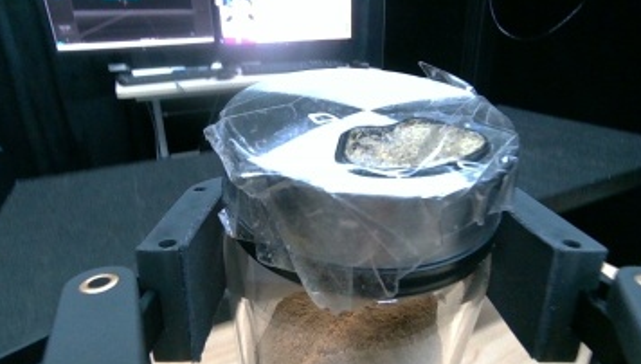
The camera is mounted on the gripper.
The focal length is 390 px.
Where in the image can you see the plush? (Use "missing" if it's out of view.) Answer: missing
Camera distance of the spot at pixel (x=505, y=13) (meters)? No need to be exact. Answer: 1.3
